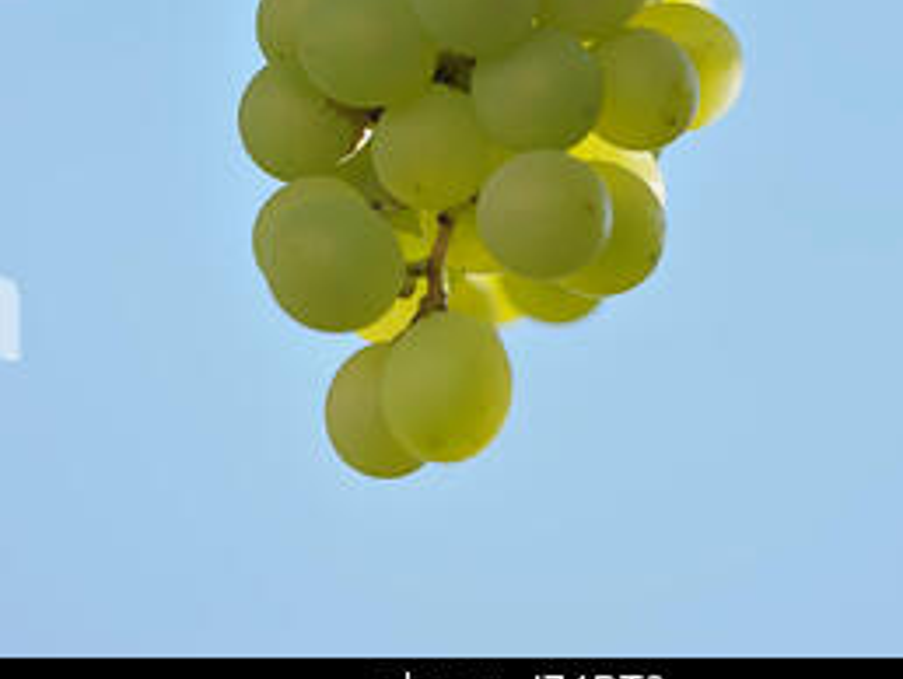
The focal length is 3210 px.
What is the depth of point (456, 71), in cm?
35.2
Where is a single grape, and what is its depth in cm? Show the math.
Position in the image: (327, 257)
Opposite edges: (278, 194), (379, 316)
Apparent size = √((379 − 278)² + (316 − 194)²) = 158 px
True size ≈ 1.7 cm
Distance from the camera = focal length × true size ÷ apparent size = 3210 × 1.7 ÷ 158 = 34.5 cm
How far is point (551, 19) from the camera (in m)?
0.349
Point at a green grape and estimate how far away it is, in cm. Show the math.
Position in the image: (446, 386)
Opposite edges: (435, 460), (460, 313)
Apparent size = √((460 − 435)² + (460 − 313)²) = 149 px
True size ≈ 1.6 cm
Distance from the camera = focal length × true size ÷ apparent size = 3210 × 1.6 ÷ 149 = 34.5 cm
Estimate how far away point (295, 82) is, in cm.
35.2
